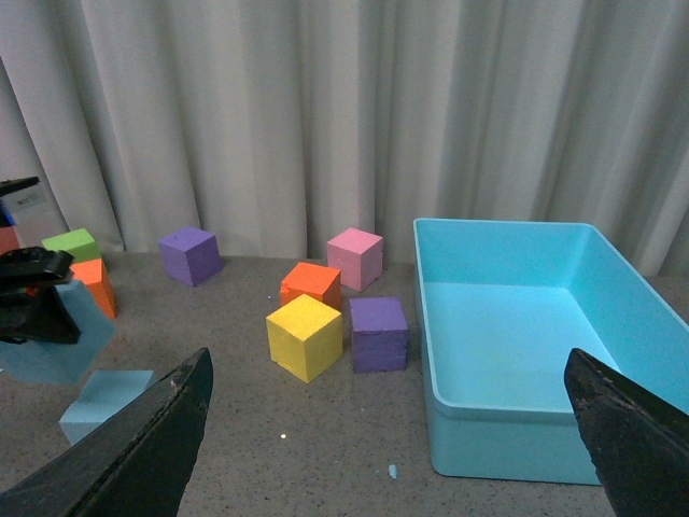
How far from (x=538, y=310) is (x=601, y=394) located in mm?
528

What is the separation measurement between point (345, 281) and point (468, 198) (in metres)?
0.25

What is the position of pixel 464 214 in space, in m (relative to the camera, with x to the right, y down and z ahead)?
(0.196, -0.080, 0.704)

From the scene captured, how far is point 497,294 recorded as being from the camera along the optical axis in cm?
60.9

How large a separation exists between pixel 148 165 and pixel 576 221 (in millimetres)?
667

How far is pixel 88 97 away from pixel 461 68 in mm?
527

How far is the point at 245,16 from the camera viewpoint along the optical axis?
1.707ft

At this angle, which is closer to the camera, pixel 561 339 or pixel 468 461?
pixel 468 461

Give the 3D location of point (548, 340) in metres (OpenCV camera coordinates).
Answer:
(0.247, 0.094, 0.518)

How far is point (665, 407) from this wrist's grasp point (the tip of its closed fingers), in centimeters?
5.6

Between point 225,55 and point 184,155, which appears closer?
point 225,55

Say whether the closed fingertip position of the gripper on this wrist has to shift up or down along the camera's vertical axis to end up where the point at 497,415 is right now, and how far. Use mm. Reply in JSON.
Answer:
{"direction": "down", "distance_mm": 87}

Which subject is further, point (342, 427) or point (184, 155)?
point (184, 155)

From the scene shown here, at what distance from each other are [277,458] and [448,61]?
50.6cm

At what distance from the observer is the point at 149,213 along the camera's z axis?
2.196 ft

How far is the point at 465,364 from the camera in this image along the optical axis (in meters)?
0.48

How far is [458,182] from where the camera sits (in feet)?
2.18

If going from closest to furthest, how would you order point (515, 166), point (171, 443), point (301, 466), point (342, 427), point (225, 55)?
point (171, 443) → point (301, 466) → point (342, 427) → point (225, 55) → point (515, 166)

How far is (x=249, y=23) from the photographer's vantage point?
52.4 cm

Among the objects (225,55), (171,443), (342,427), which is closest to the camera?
(171,443)

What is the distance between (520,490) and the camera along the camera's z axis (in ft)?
1.17

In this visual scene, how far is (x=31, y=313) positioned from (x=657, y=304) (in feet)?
1.76

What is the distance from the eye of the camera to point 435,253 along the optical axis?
0.61 meters

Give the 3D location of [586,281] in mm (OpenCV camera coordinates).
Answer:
(320, 24, 565)

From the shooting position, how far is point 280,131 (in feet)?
1.97

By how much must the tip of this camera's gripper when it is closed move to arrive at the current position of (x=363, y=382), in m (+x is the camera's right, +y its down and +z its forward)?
(0.012, 0.106, 0.363)

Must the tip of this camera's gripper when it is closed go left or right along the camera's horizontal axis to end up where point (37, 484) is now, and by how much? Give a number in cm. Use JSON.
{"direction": "left", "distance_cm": 5.2}
